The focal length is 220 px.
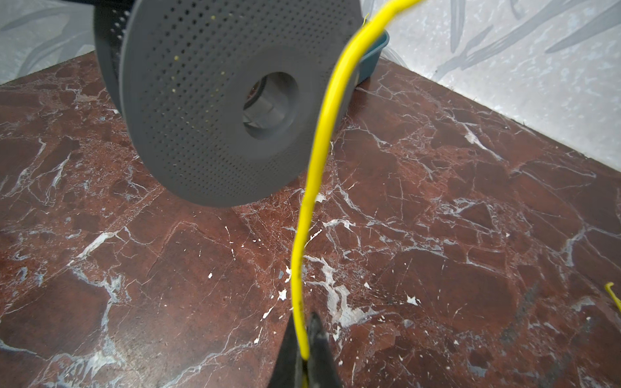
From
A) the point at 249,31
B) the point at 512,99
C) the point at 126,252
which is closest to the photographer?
the point at 249,31

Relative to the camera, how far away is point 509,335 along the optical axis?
0.788 feet

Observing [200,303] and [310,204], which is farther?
[200,303]

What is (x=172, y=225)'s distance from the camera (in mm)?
266

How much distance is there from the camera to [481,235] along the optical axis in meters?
0.297

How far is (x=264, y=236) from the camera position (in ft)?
0.882

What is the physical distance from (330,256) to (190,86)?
0.691 feet

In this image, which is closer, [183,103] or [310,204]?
[310,204]

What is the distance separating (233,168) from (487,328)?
0.983 ft

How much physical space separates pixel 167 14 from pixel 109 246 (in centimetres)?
26.1

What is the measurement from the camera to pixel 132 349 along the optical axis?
0.661ft

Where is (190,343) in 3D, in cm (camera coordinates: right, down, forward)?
(-11.7, 13.6, 20.9)

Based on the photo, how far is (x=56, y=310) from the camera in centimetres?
21.1

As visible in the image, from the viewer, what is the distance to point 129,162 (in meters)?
0.307

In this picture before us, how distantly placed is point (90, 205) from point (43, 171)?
3.88 inches

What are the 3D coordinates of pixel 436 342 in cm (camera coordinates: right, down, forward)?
(12.8, 14.2, 23.0)

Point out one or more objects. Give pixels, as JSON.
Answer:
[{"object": "yellow cable", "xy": [315, 168]}]

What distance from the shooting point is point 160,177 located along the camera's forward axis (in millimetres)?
139
